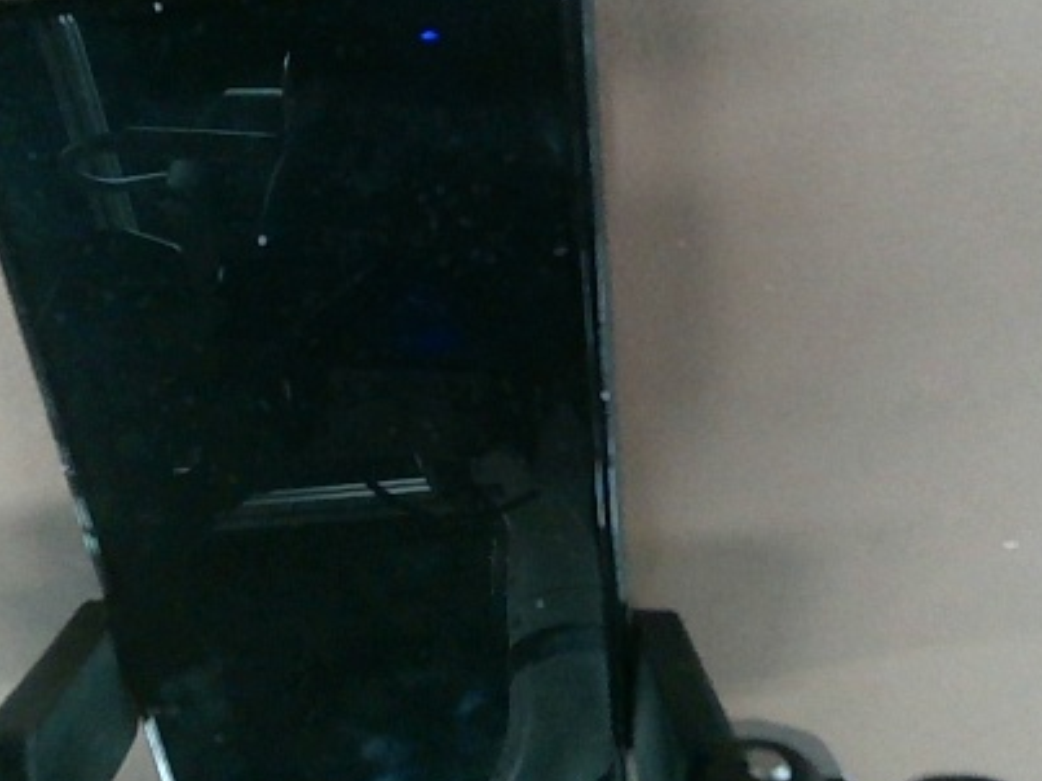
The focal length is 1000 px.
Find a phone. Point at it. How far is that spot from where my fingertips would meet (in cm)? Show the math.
Where the fingertips would meet: at (390, 645), depth ≈ 16.4 cm
Phone: at (290, 197), depth ≈ 10.7 cm
Ahead = object depth − fingertip depth = 10.7 − 16.4 = -5.7 cm
Right of the fingertips ≈ -0.7 cm
Down from the fingertips ≈ -6.9 cm
Total distance = √(ahead² + right² + down²) = √((-5.7)² + (-0.7)² + (-6.9)²) = 9.0 cm
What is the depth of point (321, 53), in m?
0.101
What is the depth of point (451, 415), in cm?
11.7
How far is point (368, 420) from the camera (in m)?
0.118
